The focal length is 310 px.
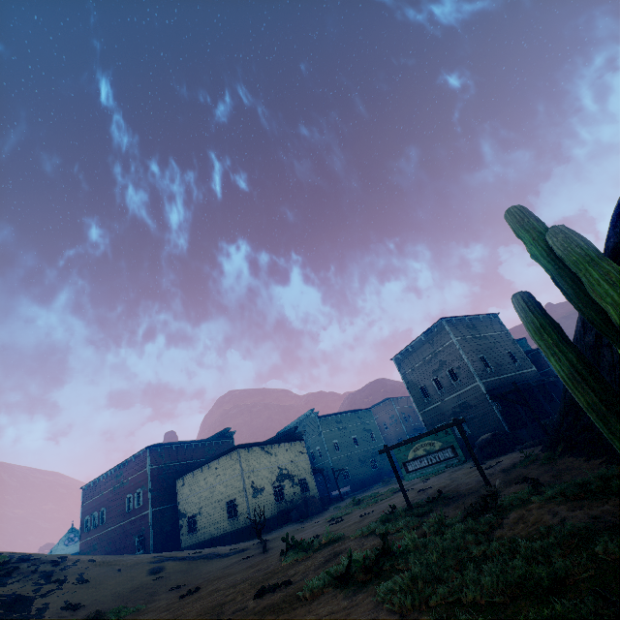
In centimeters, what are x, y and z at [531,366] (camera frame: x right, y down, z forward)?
(2050, 525, 2870)

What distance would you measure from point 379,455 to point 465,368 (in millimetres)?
31249

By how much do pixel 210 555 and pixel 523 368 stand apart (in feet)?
93.2

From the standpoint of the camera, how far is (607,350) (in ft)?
24.4

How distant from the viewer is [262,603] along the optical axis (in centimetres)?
649

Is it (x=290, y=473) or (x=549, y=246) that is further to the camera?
(x=290, y=473)

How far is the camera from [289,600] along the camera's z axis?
6.02 m

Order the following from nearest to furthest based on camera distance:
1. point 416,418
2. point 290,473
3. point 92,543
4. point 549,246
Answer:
point 549,246 → point 290,473 → point 92,543 → point 416,418

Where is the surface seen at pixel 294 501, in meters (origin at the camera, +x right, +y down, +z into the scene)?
(-1.49, 19.03, 30.83)

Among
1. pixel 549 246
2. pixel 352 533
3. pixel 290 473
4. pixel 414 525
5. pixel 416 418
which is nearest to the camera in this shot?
pixel 549 246

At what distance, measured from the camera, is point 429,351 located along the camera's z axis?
29438 millimetres

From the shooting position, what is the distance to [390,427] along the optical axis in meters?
65.7

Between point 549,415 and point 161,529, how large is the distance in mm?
36496

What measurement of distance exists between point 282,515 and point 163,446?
15.9 metres

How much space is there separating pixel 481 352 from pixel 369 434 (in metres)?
30.9

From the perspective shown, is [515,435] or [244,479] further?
[244,479]

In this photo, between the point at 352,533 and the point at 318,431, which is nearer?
the point at 352,533

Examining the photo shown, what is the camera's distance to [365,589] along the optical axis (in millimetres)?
5180

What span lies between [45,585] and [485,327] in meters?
34.6

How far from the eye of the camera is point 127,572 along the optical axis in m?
15.8

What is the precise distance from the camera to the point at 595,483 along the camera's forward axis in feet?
18.4

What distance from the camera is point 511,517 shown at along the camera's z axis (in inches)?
223

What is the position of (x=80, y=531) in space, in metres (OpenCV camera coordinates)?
(-28.18, 27.22, 38.12)
